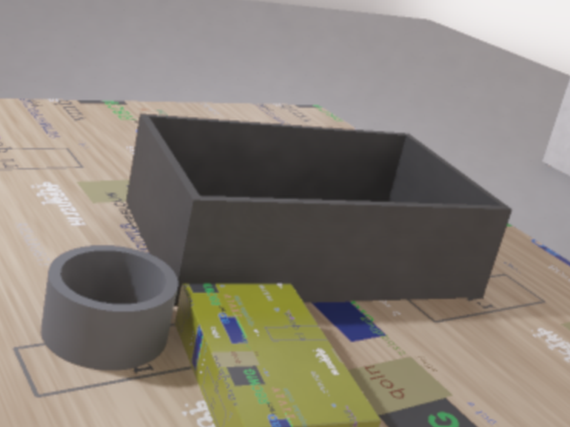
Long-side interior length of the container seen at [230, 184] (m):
0.298m
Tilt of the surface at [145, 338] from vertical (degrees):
0 deg
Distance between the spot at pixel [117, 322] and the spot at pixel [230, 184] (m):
0.316m
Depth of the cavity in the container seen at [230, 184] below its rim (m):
0.089m
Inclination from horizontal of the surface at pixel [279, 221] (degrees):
90 deg
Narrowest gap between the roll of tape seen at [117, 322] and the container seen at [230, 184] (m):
0.022m
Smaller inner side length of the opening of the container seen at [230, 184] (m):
0.180m
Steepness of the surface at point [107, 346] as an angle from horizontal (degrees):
90 deg
